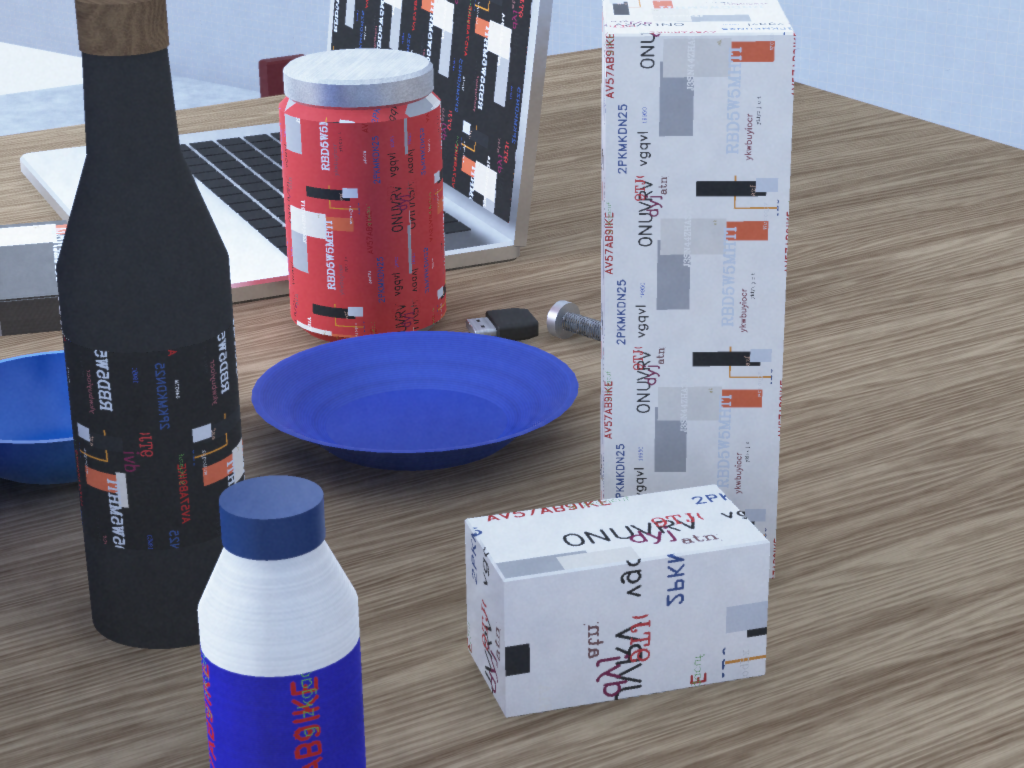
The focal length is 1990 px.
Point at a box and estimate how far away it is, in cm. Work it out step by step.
Pixel: (695, 248)
Opposite edges: (601, 288), (785, 289)
Size in the image = sqrt((785 - 601)^2 + (289 - 288)^2) = 184 px
True size ≈ 6.7 cm
Distance = focal length * true size / size in the image = 1990 * 6.7 / 184 = 72.5 cm
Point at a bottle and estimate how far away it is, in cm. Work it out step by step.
Pixel: (280, 635)
Opposite edges: (199, 627), (358, 619)
Size in the image = sqrt((358 - 199)^2 + (627 - 619)^2) = 159 px
True size ≈ 4.6 cm
Distance = focal length * true size / size in the image = 1990 * 4.6 / 159 = 57.6 cm
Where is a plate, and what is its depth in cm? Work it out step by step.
Pixel: (415, 397)
Opposite edges: (252, 401), (573, 401)
Size in the image = 573 - 252 = 321 px
True size ≈ 14.3 cm
Distance = focal length * true size / size in the image = 1990 * 14.3 / 321 = 88.7 cm
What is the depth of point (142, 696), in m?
0.69
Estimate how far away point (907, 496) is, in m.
0.83
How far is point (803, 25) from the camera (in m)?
4.29
